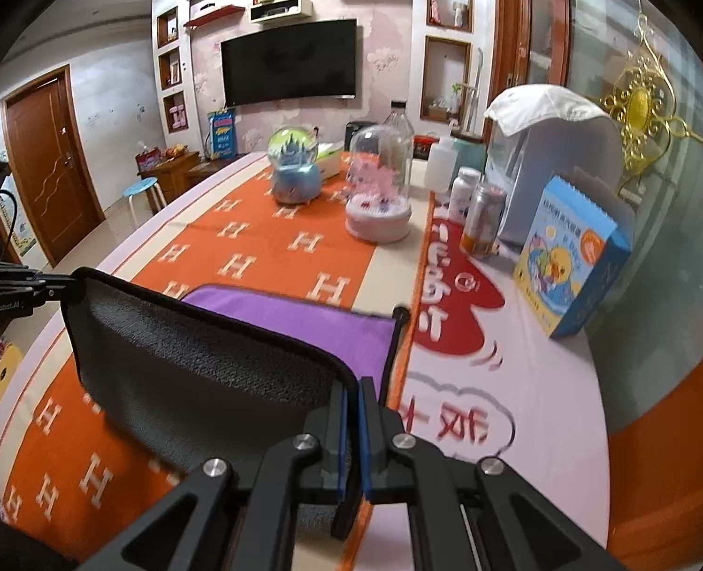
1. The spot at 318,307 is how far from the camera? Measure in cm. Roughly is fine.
33 cm
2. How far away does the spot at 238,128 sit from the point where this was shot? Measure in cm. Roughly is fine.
211 cm
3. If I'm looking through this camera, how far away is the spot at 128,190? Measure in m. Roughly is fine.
1.65 m
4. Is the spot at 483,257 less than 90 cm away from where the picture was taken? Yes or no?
Yes
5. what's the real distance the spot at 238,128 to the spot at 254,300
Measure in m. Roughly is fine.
2.42 m
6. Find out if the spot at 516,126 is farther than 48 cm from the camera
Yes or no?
No
